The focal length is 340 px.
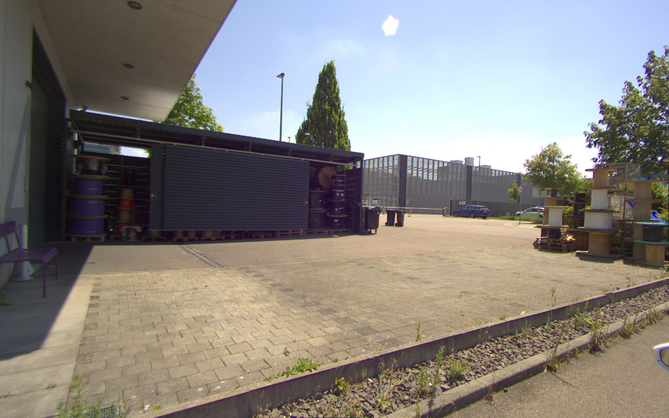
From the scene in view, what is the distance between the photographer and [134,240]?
10516 mm

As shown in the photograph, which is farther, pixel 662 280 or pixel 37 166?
pixel 37 166

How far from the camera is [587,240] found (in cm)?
1088

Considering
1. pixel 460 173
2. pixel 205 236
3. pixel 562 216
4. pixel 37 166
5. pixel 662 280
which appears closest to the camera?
pixel 662 280

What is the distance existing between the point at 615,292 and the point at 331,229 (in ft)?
37.5

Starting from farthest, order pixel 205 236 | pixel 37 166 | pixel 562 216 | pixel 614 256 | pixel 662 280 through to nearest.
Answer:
1. pixel 562 216
2. pixel 205 236
3. pixel 614 256
4. pixel 37 166
5. pixel 662 280

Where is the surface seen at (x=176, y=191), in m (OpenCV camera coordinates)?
(-5.32, -0.65, 11.35)

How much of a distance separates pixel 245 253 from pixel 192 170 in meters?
4.78

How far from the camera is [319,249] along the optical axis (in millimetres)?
9488

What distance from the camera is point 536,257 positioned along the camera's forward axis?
9292 millimetres

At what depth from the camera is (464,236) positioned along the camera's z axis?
46.6ft

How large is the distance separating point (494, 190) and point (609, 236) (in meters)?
59.9

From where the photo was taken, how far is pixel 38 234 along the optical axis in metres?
9.53

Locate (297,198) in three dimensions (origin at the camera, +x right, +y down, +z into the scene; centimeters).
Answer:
(-160, -51, 1381)

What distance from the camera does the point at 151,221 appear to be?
11145 mm

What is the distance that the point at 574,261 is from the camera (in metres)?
9.00

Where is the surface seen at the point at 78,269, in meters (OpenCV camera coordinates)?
(-4.39, 0.94, 5.83)

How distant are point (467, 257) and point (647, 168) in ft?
65.3

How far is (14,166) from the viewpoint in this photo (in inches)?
209

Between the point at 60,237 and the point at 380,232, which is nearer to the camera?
the point at 60,237

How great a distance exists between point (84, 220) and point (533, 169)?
33296mm

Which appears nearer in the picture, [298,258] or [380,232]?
[298,258]

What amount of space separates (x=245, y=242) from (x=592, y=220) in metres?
10.9
